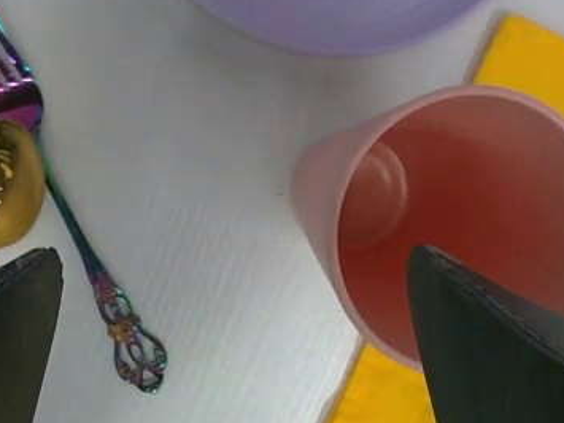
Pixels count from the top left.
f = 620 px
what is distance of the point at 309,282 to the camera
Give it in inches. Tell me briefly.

12.2 in from the camera.

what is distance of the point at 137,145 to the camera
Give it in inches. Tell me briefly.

11.4 in from the camera.

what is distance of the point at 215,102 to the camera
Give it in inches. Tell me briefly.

11.5 in from the camera.

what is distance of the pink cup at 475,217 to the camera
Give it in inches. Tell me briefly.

10.2 in from the camera.

